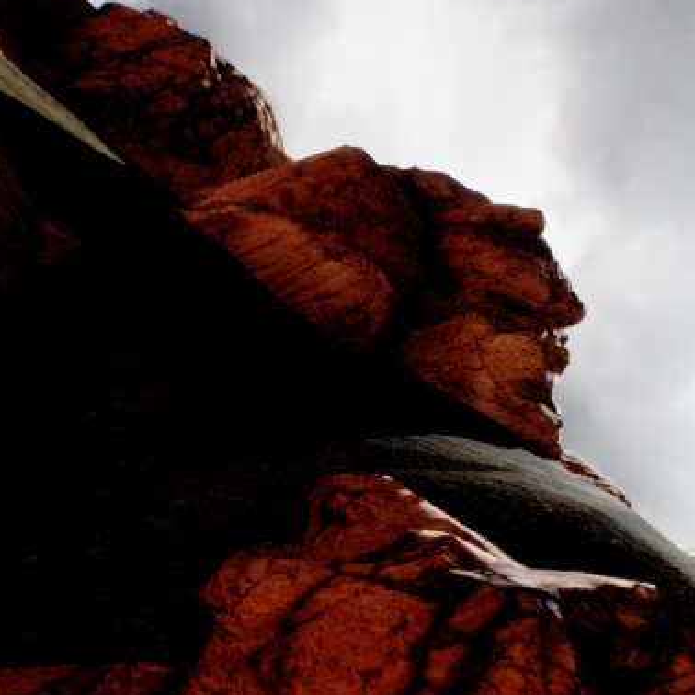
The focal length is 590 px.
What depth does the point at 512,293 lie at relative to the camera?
58.1 feet

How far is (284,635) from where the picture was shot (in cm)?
425

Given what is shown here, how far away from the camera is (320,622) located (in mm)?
4256

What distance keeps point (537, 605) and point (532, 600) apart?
5cm

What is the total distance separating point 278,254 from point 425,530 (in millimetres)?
12653

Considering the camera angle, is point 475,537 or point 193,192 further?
point 193,192

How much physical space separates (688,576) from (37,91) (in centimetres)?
2531

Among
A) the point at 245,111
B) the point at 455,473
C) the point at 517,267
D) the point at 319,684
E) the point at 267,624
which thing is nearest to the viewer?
the point at 319,684

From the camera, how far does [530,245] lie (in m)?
19.9

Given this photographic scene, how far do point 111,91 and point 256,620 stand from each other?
32.0 m

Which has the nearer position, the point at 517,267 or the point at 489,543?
the point at 489,543

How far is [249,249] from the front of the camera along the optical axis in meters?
17.1

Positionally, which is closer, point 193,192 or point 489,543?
point 489,543

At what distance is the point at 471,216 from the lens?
1923 centimetres

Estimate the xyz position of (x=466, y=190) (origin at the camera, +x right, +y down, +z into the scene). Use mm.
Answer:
(3935, -5148, 21280)

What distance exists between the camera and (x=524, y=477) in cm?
857

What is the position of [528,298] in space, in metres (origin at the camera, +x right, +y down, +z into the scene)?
(5.13, -1.28, 17.59)

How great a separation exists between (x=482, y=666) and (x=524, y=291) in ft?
49.5

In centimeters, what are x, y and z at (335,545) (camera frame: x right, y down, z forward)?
(-12, 192, 548)

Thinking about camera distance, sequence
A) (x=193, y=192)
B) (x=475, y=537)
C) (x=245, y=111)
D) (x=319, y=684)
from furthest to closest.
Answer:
(x=245, y=111) > (x=193, y=192) > (x=475, y=537) > (x=319, y=684)

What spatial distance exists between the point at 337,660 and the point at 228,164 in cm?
3319

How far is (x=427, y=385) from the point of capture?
15.2m

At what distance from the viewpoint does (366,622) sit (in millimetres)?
4147
